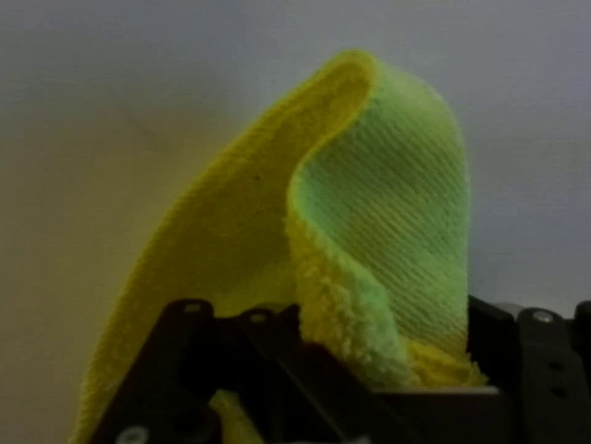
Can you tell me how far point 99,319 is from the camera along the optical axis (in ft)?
0.58

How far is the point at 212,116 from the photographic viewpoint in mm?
155

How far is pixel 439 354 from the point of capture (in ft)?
0.40

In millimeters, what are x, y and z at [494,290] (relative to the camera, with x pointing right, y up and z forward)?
(74, -26, 168)

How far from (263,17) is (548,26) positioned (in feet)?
0.30

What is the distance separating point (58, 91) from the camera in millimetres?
155

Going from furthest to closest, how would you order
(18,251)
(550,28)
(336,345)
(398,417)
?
(18,251)
(550,28)
(336,345)
(398,417)

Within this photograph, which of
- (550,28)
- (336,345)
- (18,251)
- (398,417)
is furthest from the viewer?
(18,251)

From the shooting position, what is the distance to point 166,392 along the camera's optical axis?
0.301 feet

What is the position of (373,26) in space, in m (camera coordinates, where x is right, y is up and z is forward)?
(0.025, 0.063, 0.146)

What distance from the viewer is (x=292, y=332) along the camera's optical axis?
0.11 metres

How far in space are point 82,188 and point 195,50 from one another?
0.06 m

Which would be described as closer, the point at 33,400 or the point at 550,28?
the point at 550,28

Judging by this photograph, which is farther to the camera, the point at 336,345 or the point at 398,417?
the point at 336,345

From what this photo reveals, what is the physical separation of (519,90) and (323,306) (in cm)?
10.1

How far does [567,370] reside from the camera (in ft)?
0.30

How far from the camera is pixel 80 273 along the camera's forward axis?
0.562 ft

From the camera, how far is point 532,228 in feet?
0.53

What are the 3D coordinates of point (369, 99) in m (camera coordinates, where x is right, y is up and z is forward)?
(0.018, 0.031, 0.113)

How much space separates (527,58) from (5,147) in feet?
0.59

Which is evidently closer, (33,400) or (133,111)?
(133,111)

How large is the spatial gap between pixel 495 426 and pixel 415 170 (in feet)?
0.20
